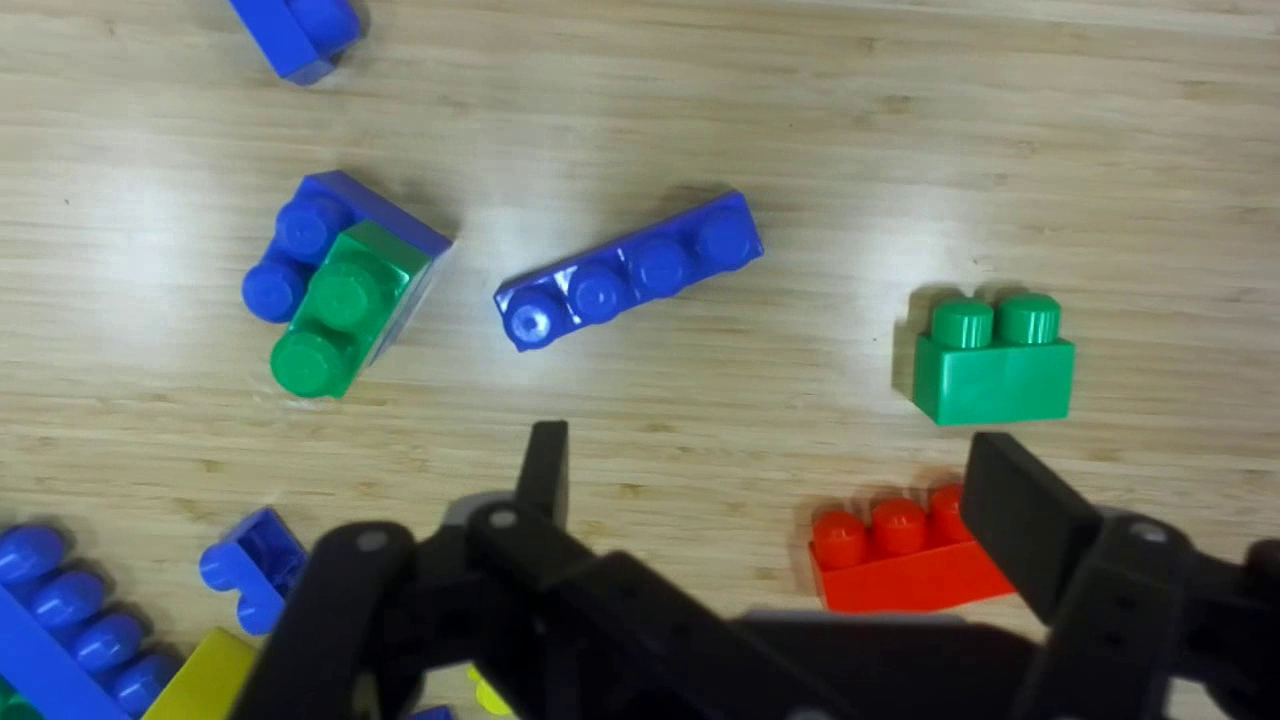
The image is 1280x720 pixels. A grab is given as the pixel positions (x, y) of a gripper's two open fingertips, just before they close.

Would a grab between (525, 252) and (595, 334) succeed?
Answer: Yes

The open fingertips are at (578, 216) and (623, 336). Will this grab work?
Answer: Yes

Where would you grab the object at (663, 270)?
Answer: [[605, 219], [647, 318]]

